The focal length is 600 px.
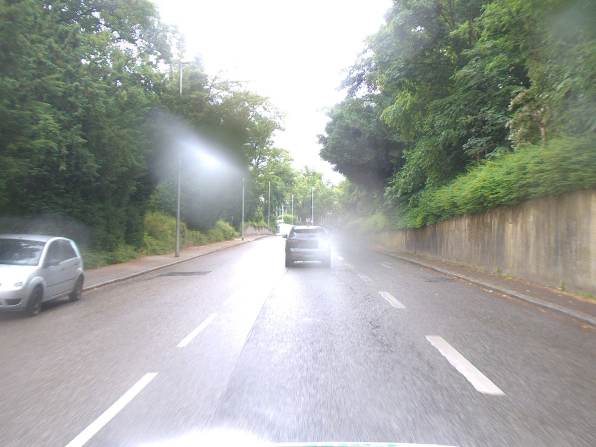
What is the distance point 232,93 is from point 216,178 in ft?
27.4

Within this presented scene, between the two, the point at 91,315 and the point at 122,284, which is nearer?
the point at 91,315

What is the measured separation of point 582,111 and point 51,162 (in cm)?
1473

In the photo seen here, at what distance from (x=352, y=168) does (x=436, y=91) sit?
46.8 ft

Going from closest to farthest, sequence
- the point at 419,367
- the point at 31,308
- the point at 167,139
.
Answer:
the point at 419,367 < the point at 31,308 < the point at 167,139

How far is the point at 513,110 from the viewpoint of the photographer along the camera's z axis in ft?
75.8

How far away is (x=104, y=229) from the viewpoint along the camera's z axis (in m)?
24.1

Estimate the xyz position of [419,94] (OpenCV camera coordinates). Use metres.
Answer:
(5.84, -5.90, 28.60)

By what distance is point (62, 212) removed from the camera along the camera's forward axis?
2005cm

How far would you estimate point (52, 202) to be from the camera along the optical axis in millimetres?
19334

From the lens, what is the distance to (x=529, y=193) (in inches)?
643

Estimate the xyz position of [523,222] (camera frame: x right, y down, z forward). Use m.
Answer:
(6.45, -0.02, 16.99)

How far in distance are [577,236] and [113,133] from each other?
52.0 feet

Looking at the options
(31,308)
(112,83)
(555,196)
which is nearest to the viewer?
(31,308)

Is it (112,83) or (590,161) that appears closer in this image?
(590,161)

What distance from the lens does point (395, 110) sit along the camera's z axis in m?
30.8

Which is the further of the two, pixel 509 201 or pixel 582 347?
pixel 509 201

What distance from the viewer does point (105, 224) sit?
23644 millimetres

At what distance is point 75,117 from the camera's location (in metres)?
18.8

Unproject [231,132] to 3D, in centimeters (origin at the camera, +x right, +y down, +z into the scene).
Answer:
(-481, -627, 4367)

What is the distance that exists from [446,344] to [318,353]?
183cm

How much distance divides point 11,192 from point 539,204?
14958 millimetres

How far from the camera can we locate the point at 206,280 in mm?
19736
